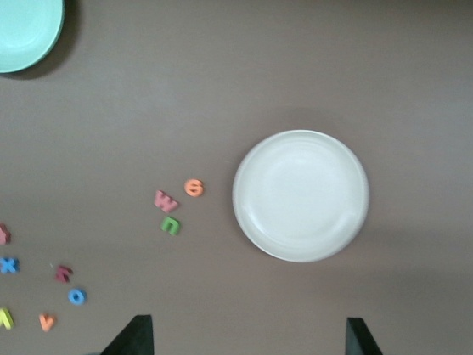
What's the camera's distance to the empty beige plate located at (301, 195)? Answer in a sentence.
The empty beige plate located at (301, 195) is at a depth of 51.2 cm.
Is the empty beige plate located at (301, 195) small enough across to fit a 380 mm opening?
Yes
